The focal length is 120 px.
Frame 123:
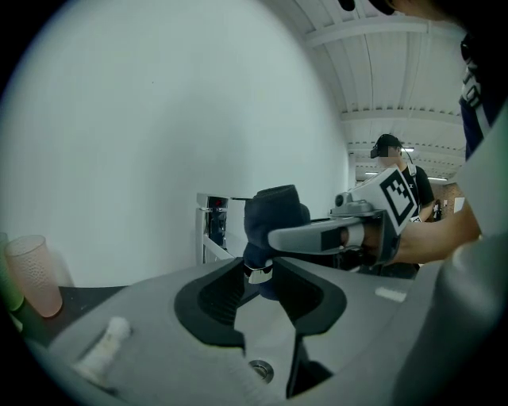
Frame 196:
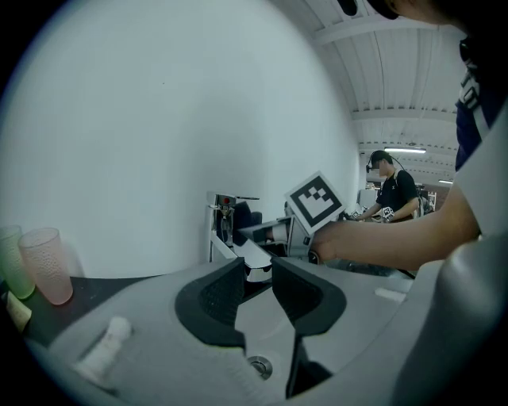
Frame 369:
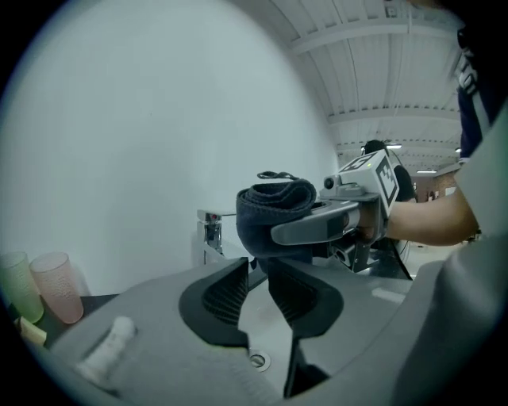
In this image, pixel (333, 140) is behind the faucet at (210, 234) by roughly 218.9 centimetres.
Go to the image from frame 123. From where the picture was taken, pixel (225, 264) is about 8.5 centimetres away.
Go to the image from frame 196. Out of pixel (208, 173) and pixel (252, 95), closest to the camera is pixel (208, 173).
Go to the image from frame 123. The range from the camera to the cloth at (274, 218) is 13.3 centimetres.
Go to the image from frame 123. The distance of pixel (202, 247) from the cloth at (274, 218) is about 12.8 centimetres.
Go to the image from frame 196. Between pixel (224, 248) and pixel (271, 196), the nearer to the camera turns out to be pixel (224, 248).
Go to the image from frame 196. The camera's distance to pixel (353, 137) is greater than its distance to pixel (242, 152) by 145.9 centimetres.
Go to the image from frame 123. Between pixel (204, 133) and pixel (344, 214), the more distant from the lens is pixel (204, 133).
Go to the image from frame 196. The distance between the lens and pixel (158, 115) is 15.3 centimetres.
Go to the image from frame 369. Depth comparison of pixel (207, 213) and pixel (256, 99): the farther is pixel (256, 99).
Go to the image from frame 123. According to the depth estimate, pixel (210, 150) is 24.2 centimetres from the camera.
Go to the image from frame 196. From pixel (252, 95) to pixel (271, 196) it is 31.5 centimetres.
